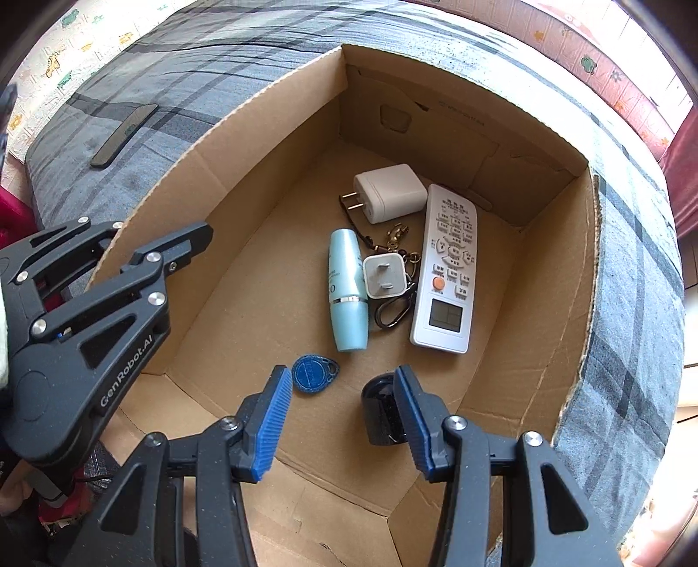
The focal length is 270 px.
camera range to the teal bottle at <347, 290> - 17 cm.
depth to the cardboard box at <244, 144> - 13 cm.
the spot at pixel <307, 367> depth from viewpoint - 18 cm.
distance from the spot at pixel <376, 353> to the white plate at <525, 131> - Not in the image.
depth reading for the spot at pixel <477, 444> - 6 cm.
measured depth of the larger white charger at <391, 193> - 19 cm.
